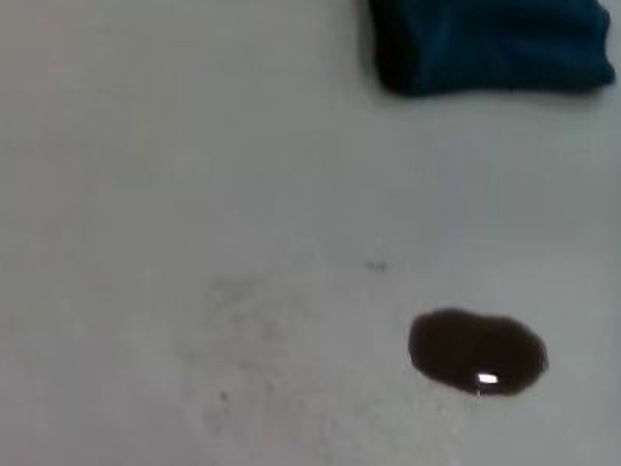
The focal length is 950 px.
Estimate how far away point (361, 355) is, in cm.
36.4
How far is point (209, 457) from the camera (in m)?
0.338
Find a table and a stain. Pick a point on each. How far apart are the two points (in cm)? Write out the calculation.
Table: pixel (25, 286), depth ≈ 37.1 cm
Stain: pixel (477, 353), depth ≈ 36.8 cm
Offset across the image ≈ 17.6 cm
Depth offset = 37.1 - 36.8 = 0.3 cm
Straight-line distance = sqrt(offset across the image^2 + depth offset^2) = sqrt(17.6^2 + 0.3^2) = 17.6 cm
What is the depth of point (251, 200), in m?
0.399
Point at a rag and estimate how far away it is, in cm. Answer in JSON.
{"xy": [490, 32], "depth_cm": 43.6}
